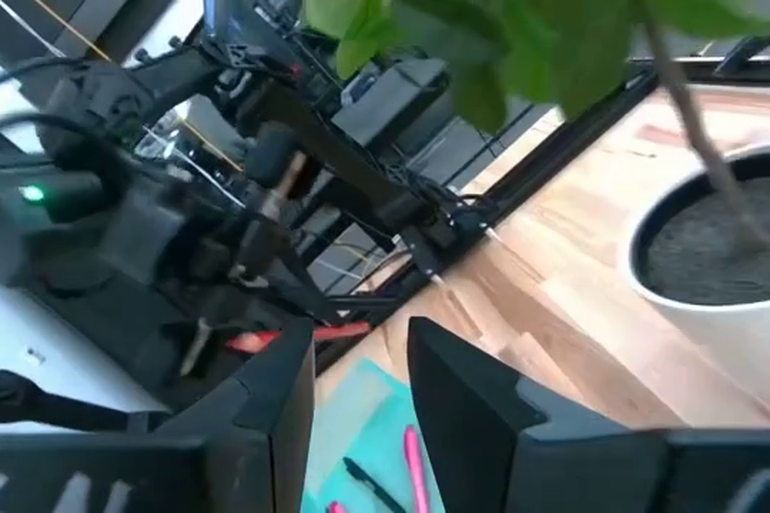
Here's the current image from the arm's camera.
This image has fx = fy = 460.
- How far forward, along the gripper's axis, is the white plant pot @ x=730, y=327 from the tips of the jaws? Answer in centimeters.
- Roughly 12.2 centimeters.
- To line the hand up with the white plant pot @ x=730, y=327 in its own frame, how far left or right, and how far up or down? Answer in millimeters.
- Move 210 millimeters right and 66 millimeters down.
